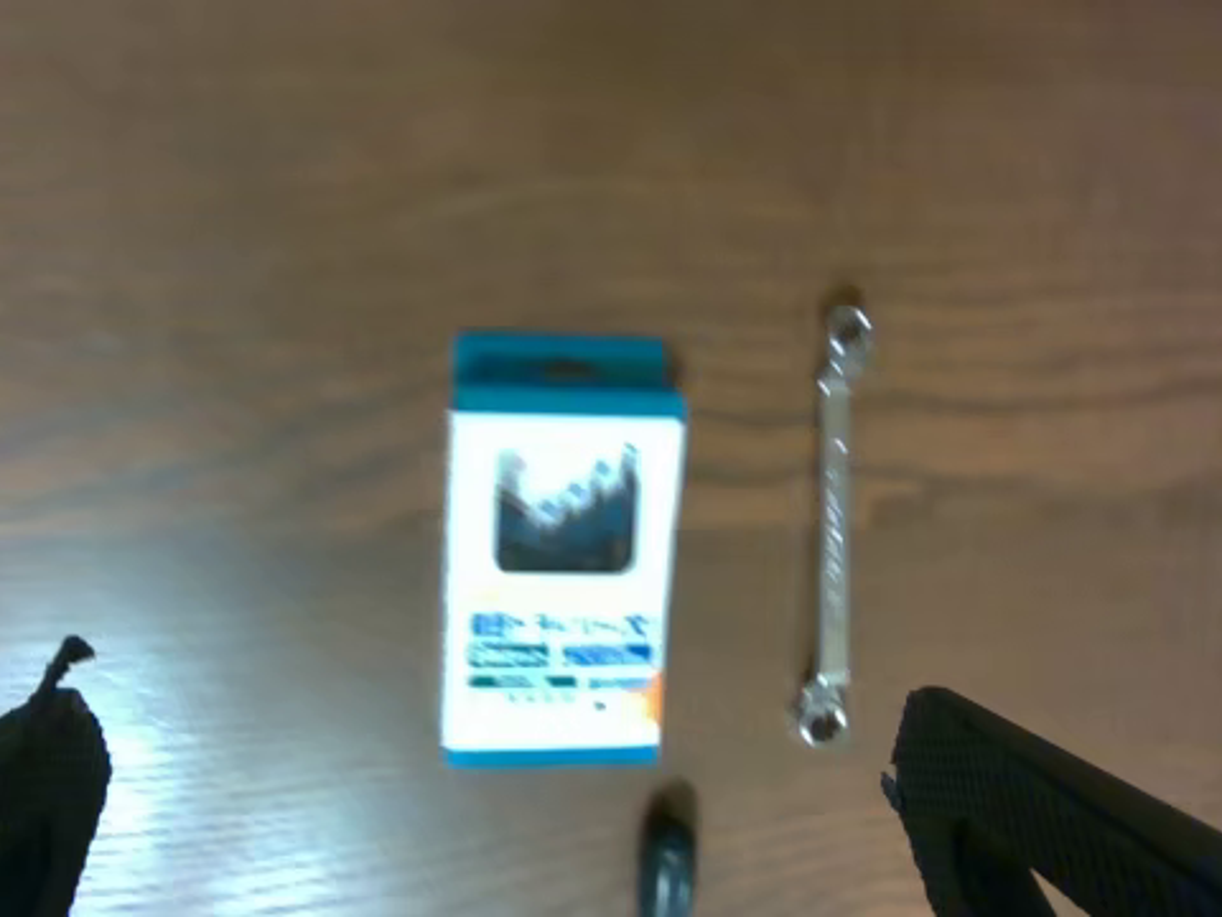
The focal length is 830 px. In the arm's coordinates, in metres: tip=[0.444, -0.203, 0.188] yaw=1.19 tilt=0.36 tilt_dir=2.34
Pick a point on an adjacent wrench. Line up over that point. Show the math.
Adjacent wrench: pixel (823, 722)
Going straight down, the gripper lands at: (409, 495)
Offset right in the image ≈ 0.159 m
Offset up in the image ≈ -0.089 m
Image right, in the arm's axes = (cos(yaw), sin(yaw)) = (cos(1.19), sin(1.19)) = (0.372, 0.928)
Image up, in the arm's axes = (-sin(yaw), cos(yaw)) = (-0.928, 0.372)
Move = offset right × image right + offset up × image up = 0.159 × (0.372, 0.928) + (-0.089) × (-0.928, 0.372) = (0.142, 0.114) m
Target = tip + move = (0.444, -0.203) + (0.142, 0.114) = (0.586, -0.089) m
Distance to move = √(0.142² + 0.114²) = 0.182 m
Already lined up (within 0.02 m)? 0.182 ≥ 0.02, so no
